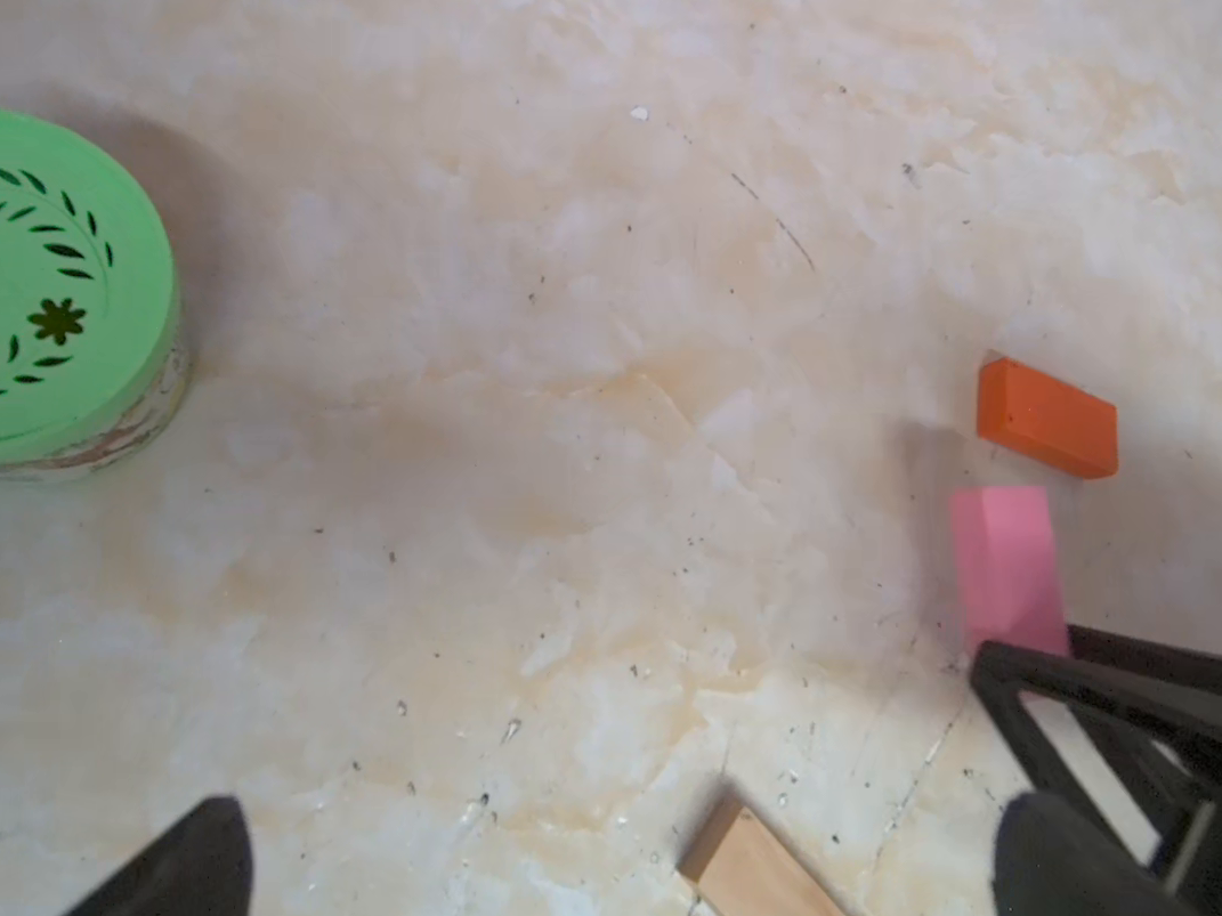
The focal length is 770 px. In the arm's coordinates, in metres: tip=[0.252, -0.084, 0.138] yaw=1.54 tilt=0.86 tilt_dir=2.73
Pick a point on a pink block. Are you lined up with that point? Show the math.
Pink block: pixel (1000, 519)
Where the gripper would land if it went straight down: (434, 749)
Gap right in the picture ≈ 0.158 m
Gap up in the picture ≈ 0.059 m
Picture right, in the arm's axes = (cos(yaw), sin(yaw)) = (cos(1.54), sin(1.54)) = (0.031, 1.000)
Picture up, in the arm's axes = (-sin(yaw), cos(yaw)) = (-1.000, 0.031)
Move = gap right · picture right + gap up · picture up = 0.158 · (0.031, 1.000) + 0.059 · (-1.000, 0.031) = (-0.054, 0.160) m
New position = tip + move = (0.252, -0.084) + (-0.054, 0.160) = (0.198, 0.076) m
Length of the move = √((-0.054)² + 0.160²) = 0.169 m
Lined up (within 0.02 m)? 0.169 ≥ 0.02, so no
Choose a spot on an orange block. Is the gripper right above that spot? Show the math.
Orange block: pixel (1045, 420)
Where the gripper would land if it went straight down: (434, 749)
Gap right in the picture ≈ 0.228 m
Gap up in the picture ≈ 0.105 m
Picture right, in the arm's axes = (cos(yaw), sin(yaw)) = (cos(1.54), sin(1.54)) = (0.031, 1.000)
Picture up, in the arm's axes = (-sin(yaw), cos(yaw)) = (-1.000, 0.031)
Move = gap right · picture right + gap up · picture up = 0.228 · (0.031, 1.000) + 0.105 · (-1.000, 0.031) = (-0.098, 0.231) m
New position = tip + move = (0.252, -0.084) + (-0.098, 0.231) = (0.154, 0.147) m
Length of the move = √((-0.098)² + 0.231²) = 0.251 m
Lined up (within 0.02 m)? 0.251 ≥ 0.02, so no
